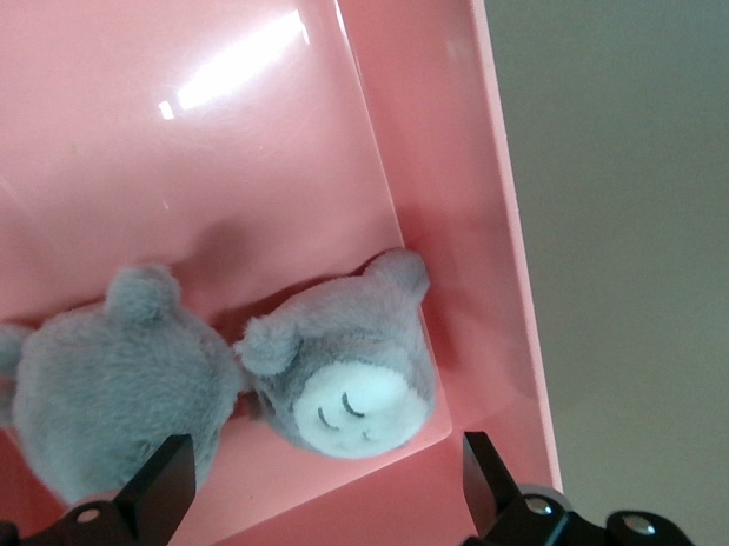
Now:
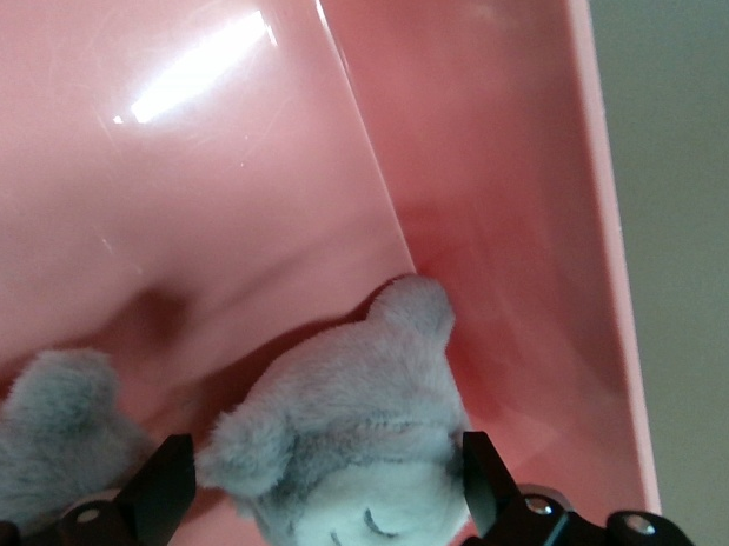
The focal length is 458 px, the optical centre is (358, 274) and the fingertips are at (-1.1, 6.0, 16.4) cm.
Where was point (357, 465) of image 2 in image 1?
[340, 361]
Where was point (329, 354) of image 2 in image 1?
[329, 291]
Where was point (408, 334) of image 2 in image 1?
[389, 287]
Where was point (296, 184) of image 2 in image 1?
[318, 171]
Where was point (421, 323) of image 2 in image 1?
[401, 281]
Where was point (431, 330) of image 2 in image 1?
[408, 287]
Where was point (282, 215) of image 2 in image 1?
[306, 192]
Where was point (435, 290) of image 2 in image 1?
[415, 260]
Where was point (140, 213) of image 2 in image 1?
[201, 179]
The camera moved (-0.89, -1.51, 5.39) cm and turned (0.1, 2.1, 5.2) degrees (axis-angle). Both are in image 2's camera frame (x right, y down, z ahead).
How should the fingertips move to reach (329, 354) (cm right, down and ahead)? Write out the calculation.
Match in image 1: (329, 291)
Lens distortion: small
Without the rotation = (329, 291) rotated by (-0.1, -2.1, -5.2) degrees = (314, 295)
Disparity in y = 295 - 354 = -59 px
Pixels from centre = 295 - 274 = 21 px
Depth = (focal length × move down - pixels from centre × move ahead) / disparity = (458 × (-1.51) - 21 × 5.39) / (-59) = (-691.58 - 113.19) / (-59) = -804.77 / (-59) = 13.6 cm
Right of the camera = (x - centre x) × depth / focal length = (329 - 358) × 13.6 / 458 = -0.9 cm
Down from the camera = (y - centre y) × depth / focal length = (354 - 274) × 13.6 / 458 = 2.4 cm
From the fingertips = (right, down, depth) - fingertips = (-0.9, 2.4, 13.6) - (-1.1, 6.0, 16.4) = (0.2, -3.6, -2.8) cm
Between the fingers? no
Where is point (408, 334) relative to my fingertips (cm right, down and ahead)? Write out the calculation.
Match in image 1: (389, 287)
Lens distortion: small
Without the rotation = (389, 287) rotated by (-0.1, -2.1, -5.2) degrees = (373, 286)
Disparity in y = 286 - 334 = -48 px
Pixels from centre = 286 - 274 = 12 px
Depth = (focal length × move down - pixels from centre × move ahead) / disparity = (458 × (-1.51) - 12 × 5.39) / (-48) = (-691.58 - 64.68) / (-48) = -756.26 / (-48) = 15.8 cm
Right of the camera = (x - centre x) × depth / focal length = (408 - 358) × 15.8 / 458 = 1.7 cm
Down from the camera = (y - centre y) × depth / focal length = (334 - 274) × 15.8 / 458 = 2.1 cm
From the fingertips = (right, down, depth) - fingertips = (1.7, 2.1, 15.8) - (-1.1, 6.0, 16.4) = (2.8, -3.9, -0.6) cm
Between the fingers? no
